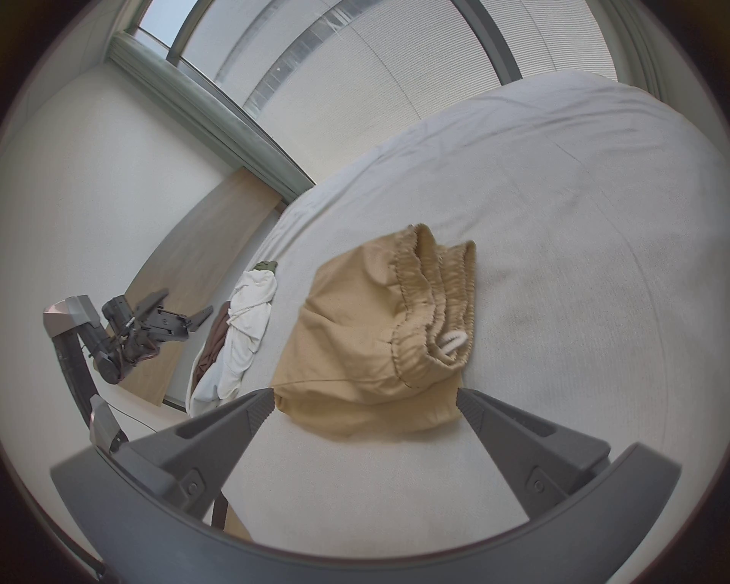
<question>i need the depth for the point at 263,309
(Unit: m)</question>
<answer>0.474 m.</answer>
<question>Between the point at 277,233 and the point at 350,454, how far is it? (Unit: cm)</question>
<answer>109.6 cm.</answer>
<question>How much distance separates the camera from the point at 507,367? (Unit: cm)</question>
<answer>12.4 cm.</answer>
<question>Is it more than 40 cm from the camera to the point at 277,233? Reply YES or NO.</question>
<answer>YES.</answer>
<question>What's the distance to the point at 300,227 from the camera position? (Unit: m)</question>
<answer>0.730 m.</answer>
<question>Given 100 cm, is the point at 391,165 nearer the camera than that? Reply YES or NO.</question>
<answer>YES.</answer>
